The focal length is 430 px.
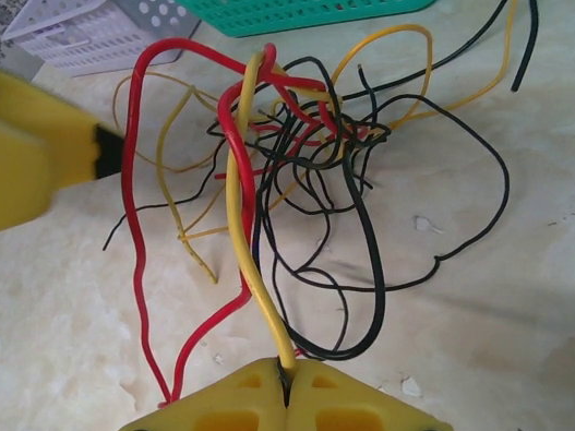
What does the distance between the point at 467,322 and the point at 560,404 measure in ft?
0.131

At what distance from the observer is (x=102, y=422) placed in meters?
0.243

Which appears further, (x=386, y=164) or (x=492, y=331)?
(x=386, y=164)

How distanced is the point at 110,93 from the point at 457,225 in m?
0.407

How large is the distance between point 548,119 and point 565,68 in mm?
30

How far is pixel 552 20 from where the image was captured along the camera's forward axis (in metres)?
0.216

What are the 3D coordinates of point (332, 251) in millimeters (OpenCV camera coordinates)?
(23, 18, 218)

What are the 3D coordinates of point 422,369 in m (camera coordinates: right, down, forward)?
(0.054, 0.061, 0.169)

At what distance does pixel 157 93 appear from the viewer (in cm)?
40.6

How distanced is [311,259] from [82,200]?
25.7 cm

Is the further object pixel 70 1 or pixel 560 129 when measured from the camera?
pixel 70 1

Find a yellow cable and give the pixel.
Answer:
(237, 225)

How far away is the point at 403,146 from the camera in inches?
8.93

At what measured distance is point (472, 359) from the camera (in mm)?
161

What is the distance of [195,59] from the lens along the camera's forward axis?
397mm

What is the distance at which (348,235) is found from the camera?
0.218 metres

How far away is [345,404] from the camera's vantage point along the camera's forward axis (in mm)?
71
